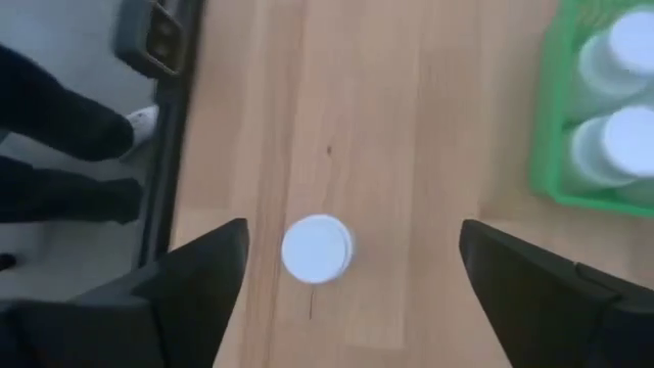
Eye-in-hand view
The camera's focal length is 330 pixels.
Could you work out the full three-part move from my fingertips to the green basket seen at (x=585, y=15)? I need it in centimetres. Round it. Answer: Right 17 cm / up 9 cm / forward 17 cm
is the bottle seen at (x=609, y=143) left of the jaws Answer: No
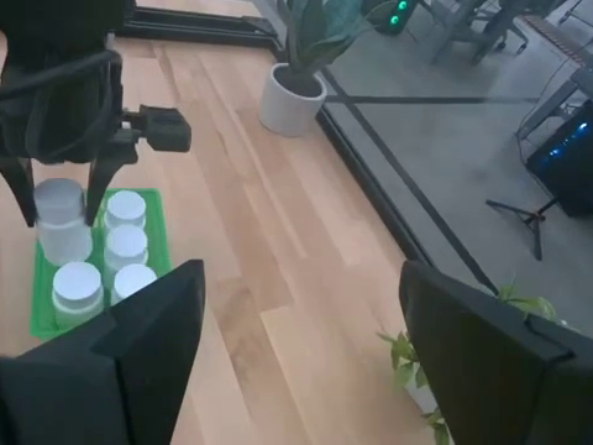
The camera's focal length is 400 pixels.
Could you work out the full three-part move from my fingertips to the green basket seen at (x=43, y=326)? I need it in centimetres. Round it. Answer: Left 20 cm / down 15 cm / forward 19 cm
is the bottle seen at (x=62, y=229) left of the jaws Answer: Yes
